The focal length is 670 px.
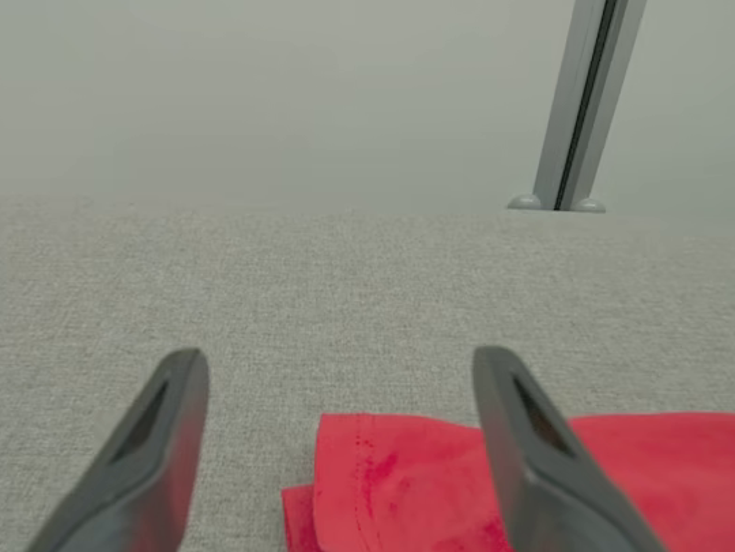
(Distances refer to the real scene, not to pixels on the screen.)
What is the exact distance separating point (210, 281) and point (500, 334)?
139mm

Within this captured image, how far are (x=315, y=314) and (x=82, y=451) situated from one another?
0.379 ft

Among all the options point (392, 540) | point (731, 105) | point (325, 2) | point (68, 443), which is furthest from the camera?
point (731, 105)

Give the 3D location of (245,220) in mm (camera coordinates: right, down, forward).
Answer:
(-73, -33, 397)

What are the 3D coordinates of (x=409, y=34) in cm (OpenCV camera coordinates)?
(4.0, -23.7, 66.8)

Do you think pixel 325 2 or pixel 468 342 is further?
pixel 325 2

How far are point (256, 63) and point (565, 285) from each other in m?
0.456

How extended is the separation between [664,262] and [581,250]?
0.144 feet

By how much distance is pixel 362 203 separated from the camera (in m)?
0.747

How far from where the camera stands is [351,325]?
0.953 ft

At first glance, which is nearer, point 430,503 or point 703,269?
point 430,503

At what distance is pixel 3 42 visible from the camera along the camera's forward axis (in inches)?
25.71

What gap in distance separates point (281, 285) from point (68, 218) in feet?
0.515

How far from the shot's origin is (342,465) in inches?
7.46

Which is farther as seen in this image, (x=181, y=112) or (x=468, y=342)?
(x=181, y=112)

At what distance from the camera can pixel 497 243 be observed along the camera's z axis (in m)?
0.380

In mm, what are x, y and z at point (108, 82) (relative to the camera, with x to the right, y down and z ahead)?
(-263, -195, 675)

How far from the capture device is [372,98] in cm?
69.5

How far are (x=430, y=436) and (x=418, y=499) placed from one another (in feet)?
0.083

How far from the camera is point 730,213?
0.765 meters

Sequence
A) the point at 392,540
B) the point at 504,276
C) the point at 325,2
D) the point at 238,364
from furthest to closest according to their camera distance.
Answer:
1. the point at 325,2
2. the point at 504,276
3. the point at 238,364
4. the point at 392,540

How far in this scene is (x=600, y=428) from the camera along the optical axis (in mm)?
213

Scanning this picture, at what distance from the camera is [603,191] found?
752mm
